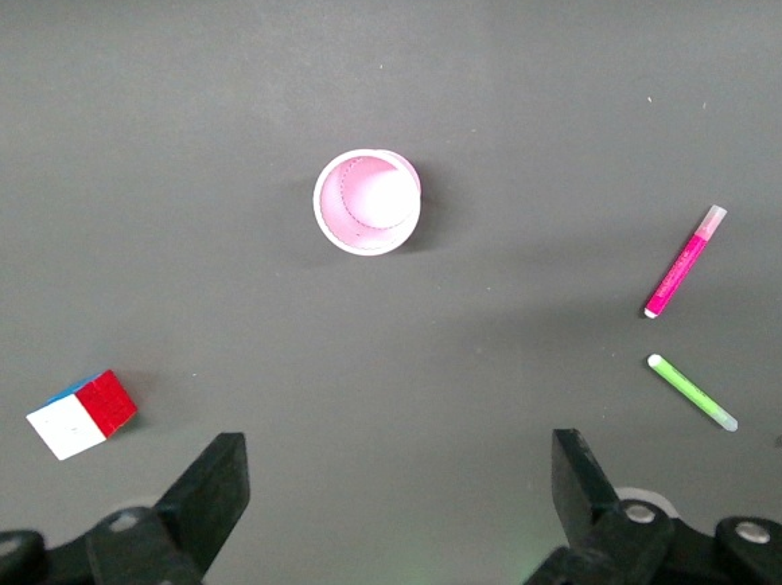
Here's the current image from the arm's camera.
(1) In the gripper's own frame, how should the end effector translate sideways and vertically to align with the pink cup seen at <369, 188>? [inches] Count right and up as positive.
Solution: (-2.2, 4.3)
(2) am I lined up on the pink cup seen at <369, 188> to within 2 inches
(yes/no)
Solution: No.
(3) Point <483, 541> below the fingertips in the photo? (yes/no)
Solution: Yes.
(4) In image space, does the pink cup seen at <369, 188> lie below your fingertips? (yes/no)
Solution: No.
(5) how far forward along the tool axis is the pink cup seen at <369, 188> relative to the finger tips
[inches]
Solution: 14.9
